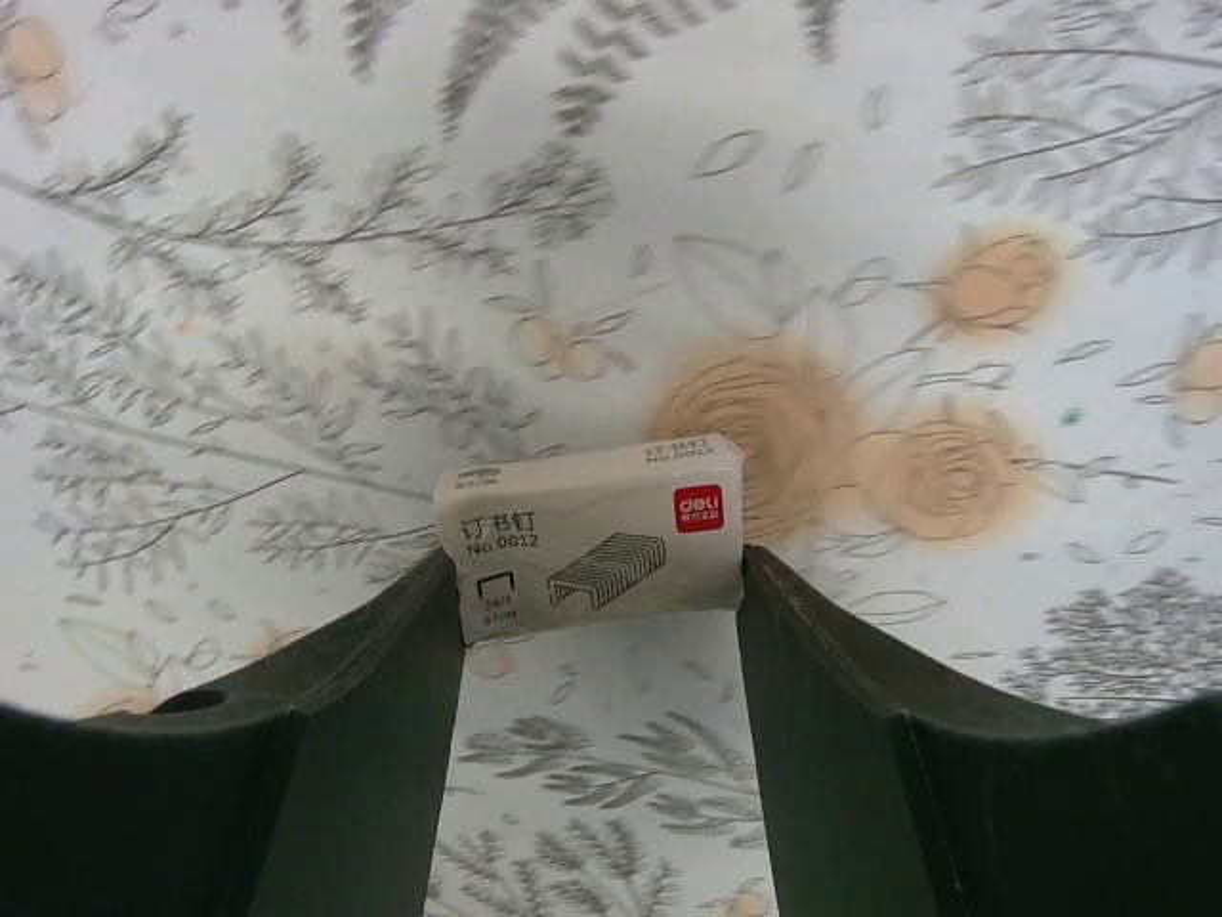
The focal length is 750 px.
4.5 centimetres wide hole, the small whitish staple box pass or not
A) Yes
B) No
A
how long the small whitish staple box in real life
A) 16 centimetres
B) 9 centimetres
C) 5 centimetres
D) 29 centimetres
C
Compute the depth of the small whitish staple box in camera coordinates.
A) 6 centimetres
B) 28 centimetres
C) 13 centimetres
C
